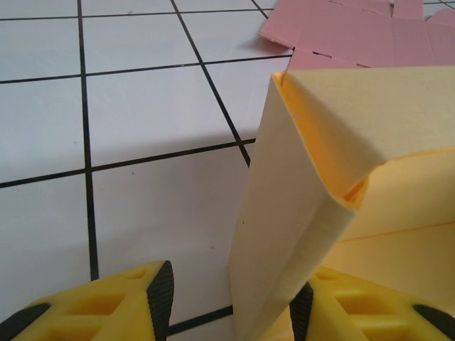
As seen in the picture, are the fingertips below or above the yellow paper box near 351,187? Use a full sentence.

In the picture, the fingertips are below the yellow paper box near 351,187.

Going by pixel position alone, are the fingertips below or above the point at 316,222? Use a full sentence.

In the image, the fingertips are below the point at 316,222.

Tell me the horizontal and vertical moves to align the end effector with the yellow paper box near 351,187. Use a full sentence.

To point right at the yellow paper box near 351,187, I need to shift 2.0cm right and 4.8cm up.

